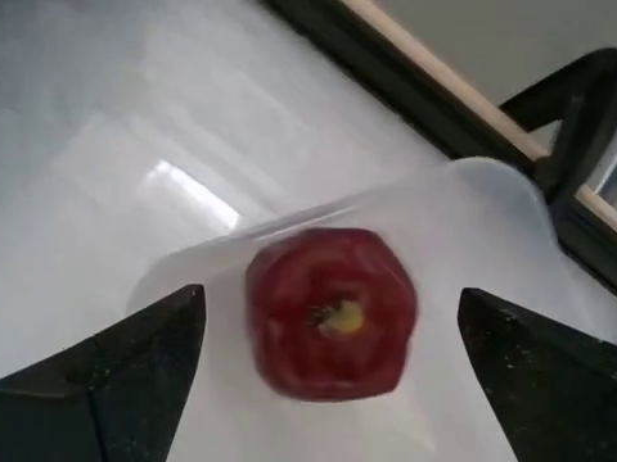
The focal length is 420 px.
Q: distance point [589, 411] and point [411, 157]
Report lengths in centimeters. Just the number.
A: 19
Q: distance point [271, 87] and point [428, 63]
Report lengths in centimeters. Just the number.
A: 9
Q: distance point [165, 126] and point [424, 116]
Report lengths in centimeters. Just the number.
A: 14
